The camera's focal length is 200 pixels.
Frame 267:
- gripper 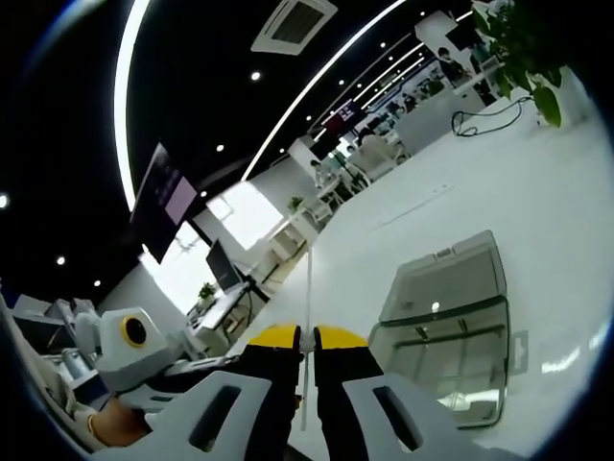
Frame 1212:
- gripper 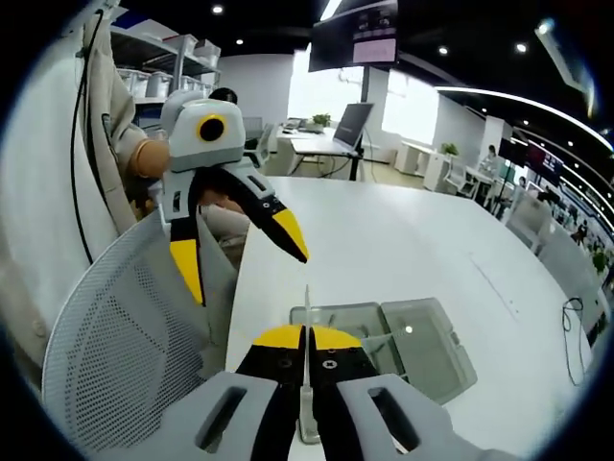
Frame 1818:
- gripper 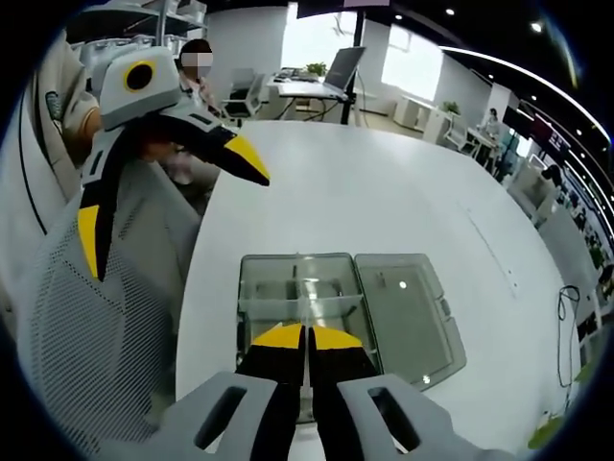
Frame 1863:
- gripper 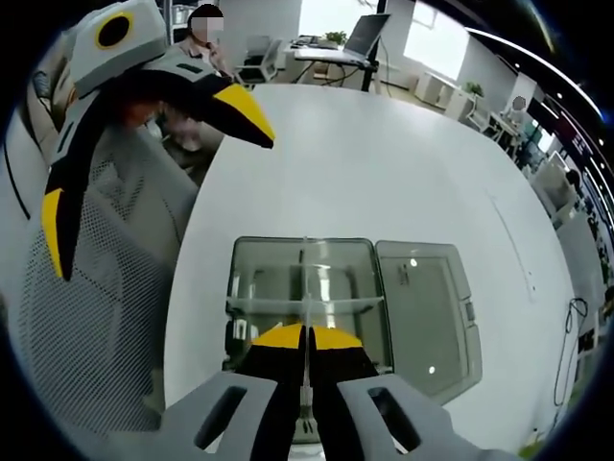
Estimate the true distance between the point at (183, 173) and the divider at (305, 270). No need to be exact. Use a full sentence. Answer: Between the point at (183, 173) and the divider at (305, 270), the distance is 0.2 m.
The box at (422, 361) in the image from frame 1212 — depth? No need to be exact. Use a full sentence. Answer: From where the picture was taken, the box at (422, 361) in the image from frame 1212 is about 0.2 m away.
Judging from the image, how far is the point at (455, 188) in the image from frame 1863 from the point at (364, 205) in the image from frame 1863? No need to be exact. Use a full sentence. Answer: The point at (455, 188) in the image from frame 1863 and the point at (364, 205) in the image from frame 1863 sit about 0.2 m from each other.
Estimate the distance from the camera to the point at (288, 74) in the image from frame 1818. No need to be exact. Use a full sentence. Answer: The point at (288, 74) in the image from frame 1818 appears at a camera distance of 2.5 m.
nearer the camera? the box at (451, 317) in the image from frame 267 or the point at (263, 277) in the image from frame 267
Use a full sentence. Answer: When the box at (451, 317) in the image from frame 267 and the point at (263, 277) in the image from frame 267 are compared by distance to the camera, the closer is the box at (451, 317) in the image from frame 267.
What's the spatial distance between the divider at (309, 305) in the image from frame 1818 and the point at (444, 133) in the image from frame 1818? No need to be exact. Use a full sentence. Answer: The 3D distance between the divider at (309, 305) in the image from frame 1818 and the point at (444, 133) in the image from frame 1818 comes to 3.9 m.
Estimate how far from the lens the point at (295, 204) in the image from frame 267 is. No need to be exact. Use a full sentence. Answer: Relative to the camera, the point at (295, 204) in the image from frame 267 sits at a depth of 4.4 m.
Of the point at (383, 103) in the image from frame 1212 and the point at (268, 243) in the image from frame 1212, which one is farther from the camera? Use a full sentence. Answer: Comparing how far the point at (268, 243) in the image from frame 1212 and the point at (383, 103) in the image from frame 1212 are from the camera, the farther is the point at (383, 103) in the image from frame 1212.
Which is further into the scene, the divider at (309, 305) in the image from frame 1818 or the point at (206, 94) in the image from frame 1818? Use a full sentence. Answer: Between the divider at (309, 305) in the image from frame 1818 and the point at (206, 94) in the image from frame 1818, the greater distance from the camera belongs to the point at (206, 94) in the image from frame 1818.
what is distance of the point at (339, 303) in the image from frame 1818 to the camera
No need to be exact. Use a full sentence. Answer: The distance from the camera to the point at (339, 303) in the image from frame 1818 comes out to 0.2 m.
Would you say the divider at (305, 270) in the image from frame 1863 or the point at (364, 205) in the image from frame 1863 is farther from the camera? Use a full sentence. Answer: Comparing the divider at (305, 270) in the image from frame 1863 with the point at (364, 205) in the image from frame 1863, the object at greater depth is the point at (364, 205) in the image from frame 1863.
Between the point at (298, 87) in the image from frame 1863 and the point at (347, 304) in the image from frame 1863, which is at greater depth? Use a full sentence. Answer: Seen from the camera, of the point at (298, 87) in the image from frame 1863 and the point at (347, 304) in the image from frame 1863 the further one is the point at (298, 87) in the image from frame 1863.
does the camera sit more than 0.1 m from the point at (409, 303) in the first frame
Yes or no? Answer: Yes
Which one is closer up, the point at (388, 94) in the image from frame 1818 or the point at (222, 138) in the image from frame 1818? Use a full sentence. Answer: Between the point at (222, 138) in the image from frame 1818 and the point at (388, 94) in the image from frame 1818, the nearer to the camera turns out to be the point at (222, 138) in the image from frame 1818.
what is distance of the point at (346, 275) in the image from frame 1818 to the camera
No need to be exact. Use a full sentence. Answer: The point at (346, 275) in the image from frame 1818 sits 0.2 m from the camera.
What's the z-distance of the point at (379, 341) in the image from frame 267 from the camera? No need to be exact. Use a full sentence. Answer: The point at (379, 341) in the image from frame 267 appears at a camera distance of 0.2 m.
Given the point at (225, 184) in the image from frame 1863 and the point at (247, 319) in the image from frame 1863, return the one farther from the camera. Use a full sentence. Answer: Comparing the point at (247, 319) in the image from frame 1863 and the point at (225, 184) in the image from frame 1863, the more distant object is the point at (225, 184) in the image from frame 1863.
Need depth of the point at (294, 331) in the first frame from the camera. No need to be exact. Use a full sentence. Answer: Measured from the camera, the point at (294, 331) in the first frame is 0.1 m away.
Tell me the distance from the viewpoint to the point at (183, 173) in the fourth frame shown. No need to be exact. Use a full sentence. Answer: The z-distance from the camera to the point at (183, 173) in the fourth frame shown is 0.2 m.
